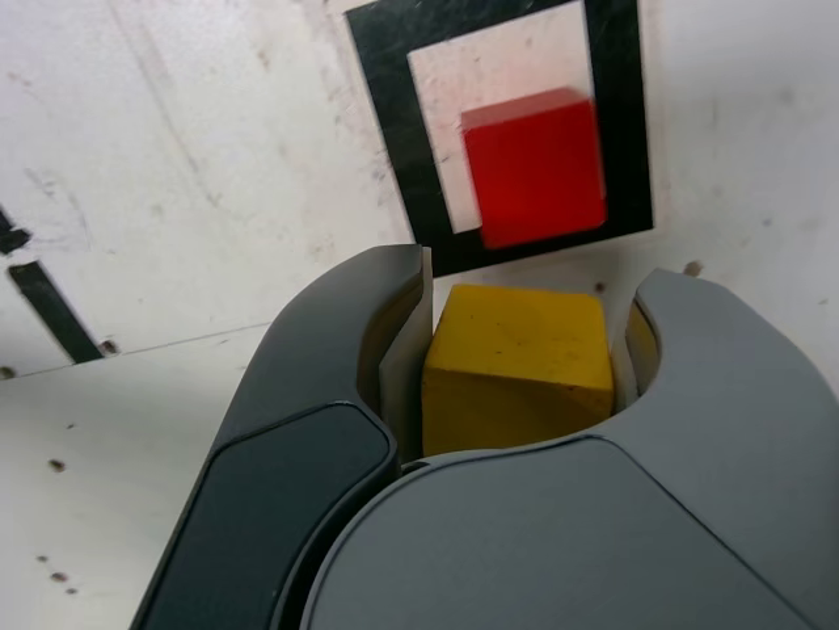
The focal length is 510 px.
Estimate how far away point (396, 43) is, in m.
0.185
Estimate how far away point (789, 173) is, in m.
0.198
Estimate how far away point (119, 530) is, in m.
0.333
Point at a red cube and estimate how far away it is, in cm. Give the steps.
Pixel: (531, 145)
Endpoints: (472, 179), (598, 155)
Size in pixels = sqrt((598 - 472)^2 + (179 - 155)^2) = 128 px
Real size: about 4.0 cm
Distance = focal length * real size / size in pixels = 510 * 4.0 / 128 = 15.9 cm
